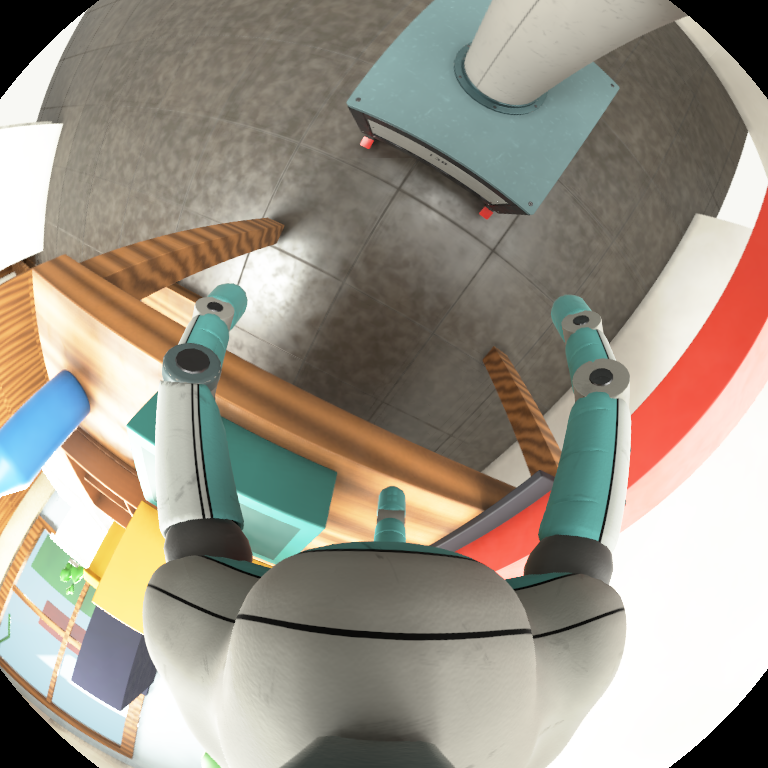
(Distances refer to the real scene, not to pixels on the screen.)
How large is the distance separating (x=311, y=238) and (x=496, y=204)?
56.4cm

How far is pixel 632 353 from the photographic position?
80.2 centimetres

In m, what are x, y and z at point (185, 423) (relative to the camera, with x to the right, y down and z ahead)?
(-0.055, 0.011, 0.066)

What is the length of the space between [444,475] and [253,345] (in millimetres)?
979

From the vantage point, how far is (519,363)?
1.019 metres

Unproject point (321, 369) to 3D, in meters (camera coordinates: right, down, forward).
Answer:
(-0.240, -0.056, 1.087)

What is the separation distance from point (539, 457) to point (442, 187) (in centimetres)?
78.5

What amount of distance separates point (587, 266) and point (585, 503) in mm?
1088

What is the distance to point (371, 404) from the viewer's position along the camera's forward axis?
116.5 centimetres

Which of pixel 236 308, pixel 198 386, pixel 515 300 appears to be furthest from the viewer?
pixel 515 300

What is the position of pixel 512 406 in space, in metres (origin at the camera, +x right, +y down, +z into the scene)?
(0.359, 0.063, 0.749)

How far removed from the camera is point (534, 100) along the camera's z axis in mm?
322

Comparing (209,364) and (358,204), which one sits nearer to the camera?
(209,364)

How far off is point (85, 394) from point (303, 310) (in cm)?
78.6

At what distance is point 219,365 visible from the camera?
0.089m

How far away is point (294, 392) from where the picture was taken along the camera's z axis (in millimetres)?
265

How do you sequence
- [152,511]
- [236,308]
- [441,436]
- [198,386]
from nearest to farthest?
1. [198,386]
2. [236,308]
3. [152,511]
4. [441,436]

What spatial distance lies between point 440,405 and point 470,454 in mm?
342

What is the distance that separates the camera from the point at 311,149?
0.653m

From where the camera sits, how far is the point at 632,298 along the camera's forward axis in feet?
2.668

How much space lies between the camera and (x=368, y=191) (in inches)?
28.74

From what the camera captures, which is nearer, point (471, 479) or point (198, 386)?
point (198, 386)

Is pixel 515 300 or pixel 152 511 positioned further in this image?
pixel 515 300
